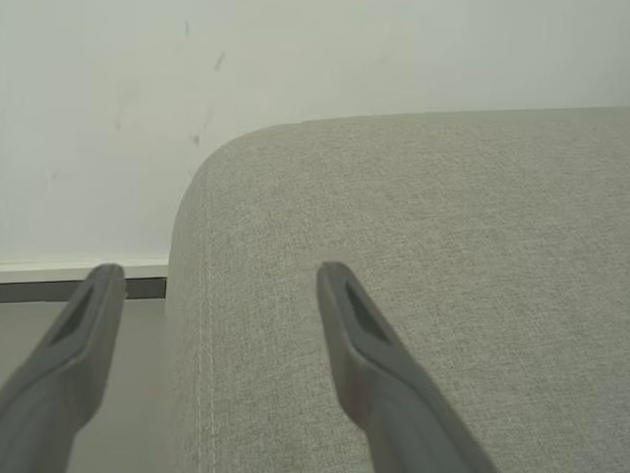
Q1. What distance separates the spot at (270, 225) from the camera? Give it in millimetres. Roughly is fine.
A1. 305 mm

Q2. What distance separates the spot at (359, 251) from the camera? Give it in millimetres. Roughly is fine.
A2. 275 mm

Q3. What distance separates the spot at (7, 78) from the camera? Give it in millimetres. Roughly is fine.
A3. 501 mm

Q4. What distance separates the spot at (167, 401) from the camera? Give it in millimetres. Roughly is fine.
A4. 258 mm

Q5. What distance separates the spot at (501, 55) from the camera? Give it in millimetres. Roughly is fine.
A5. 573 mm

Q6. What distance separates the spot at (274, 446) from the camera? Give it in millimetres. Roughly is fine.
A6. 192 mm

